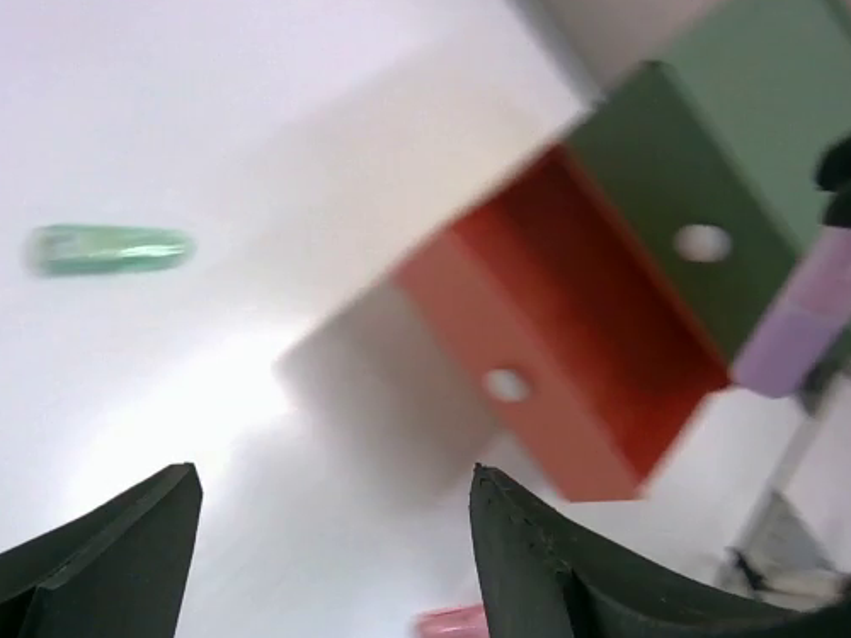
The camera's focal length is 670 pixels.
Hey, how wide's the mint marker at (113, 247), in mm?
approximately 29 mm

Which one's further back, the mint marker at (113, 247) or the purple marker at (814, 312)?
the mint marker

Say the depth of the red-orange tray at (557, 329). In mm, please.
approximately 445 mm

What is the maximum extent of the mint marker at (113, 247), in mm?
approximately 97 mm

